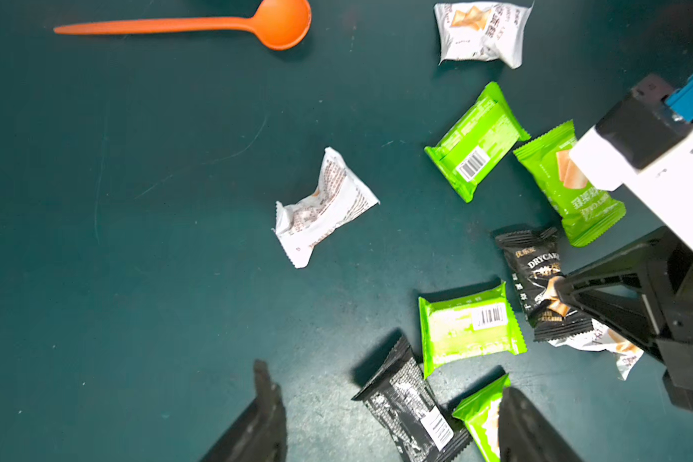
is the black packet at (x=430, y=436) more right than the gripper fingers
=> Yes
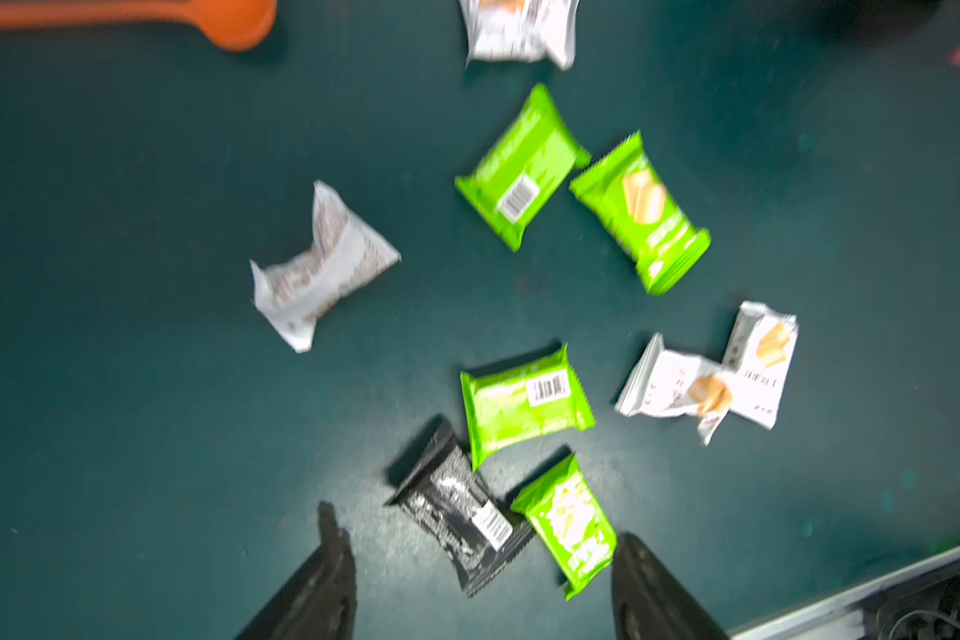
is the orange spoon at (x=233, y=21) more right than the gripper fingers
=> No
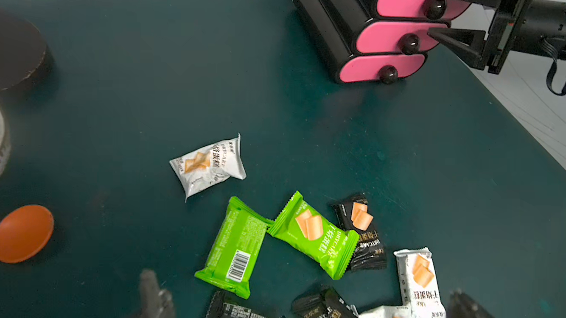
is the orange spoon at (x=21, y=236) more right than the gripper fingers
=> No
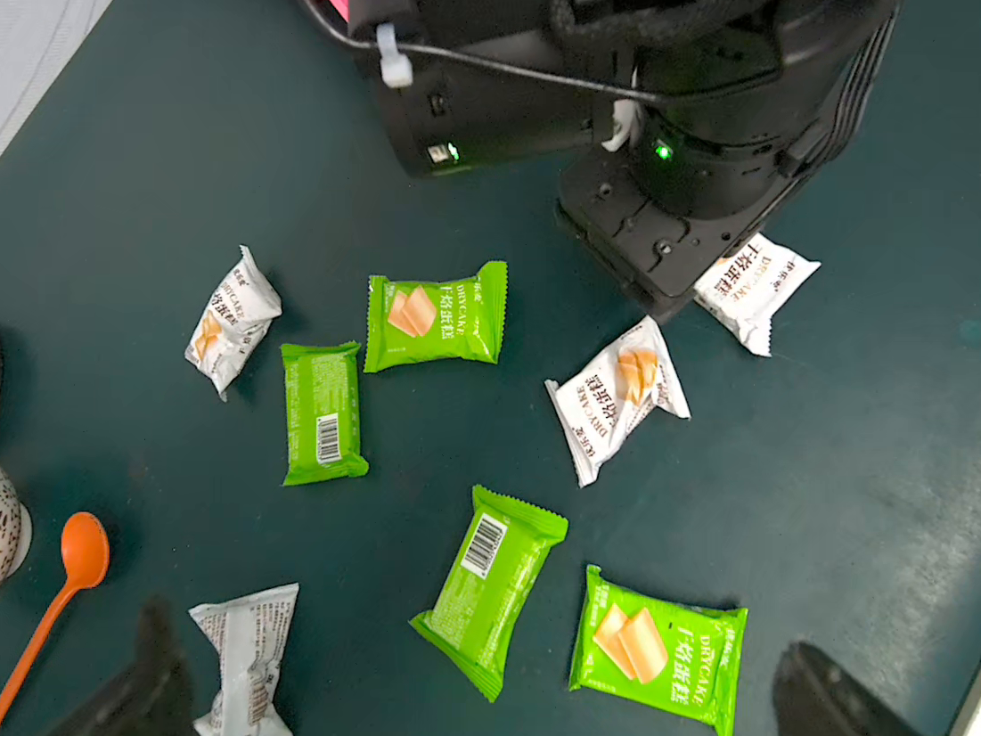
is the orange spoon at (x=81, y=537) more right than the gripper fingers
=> No
